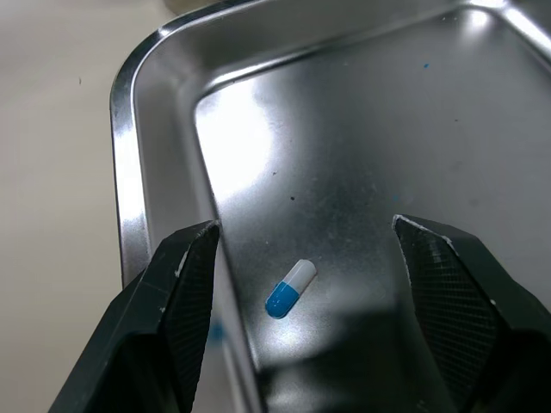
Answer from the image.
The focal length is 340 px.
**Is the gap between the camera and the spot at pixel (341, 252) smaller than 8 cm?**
Nope.

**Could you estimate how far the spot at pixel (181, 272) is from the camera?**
6.8 cm.

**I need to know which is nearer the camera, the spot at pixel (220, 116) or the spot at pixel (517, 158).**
The spot at pixel (517, 158).

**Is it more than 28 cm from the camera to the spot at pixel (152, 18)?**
Nope.

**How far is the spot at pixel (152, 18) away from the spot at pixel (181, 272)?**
19.3 cm.

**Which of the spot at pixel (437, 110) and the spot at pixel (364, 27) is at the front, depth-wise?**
The spot at pixel (437, 110).

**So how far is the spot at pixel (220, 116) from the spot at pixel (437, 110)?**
9.7 cm.

